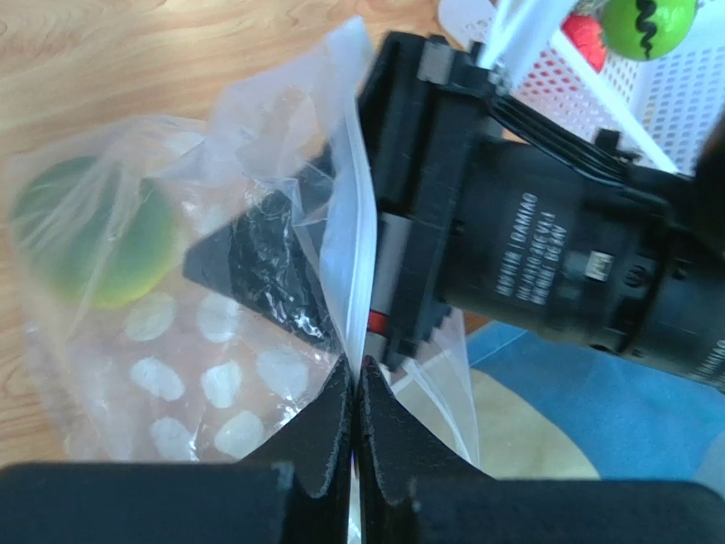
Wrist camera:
How wide is the green fruit @ (x=59, y=223), so I know how far to open the claw? Measure in centimeters. Leave out the unit.
8.0

Which is further off, the green fruit @ (x=59, y=223) or the green ball @ (x=647, y=23)?
green ball

Give me the range from the camera to the red fruit @ (x=581, y=27). Measure in centimeters. Leave out the unit.
44.2

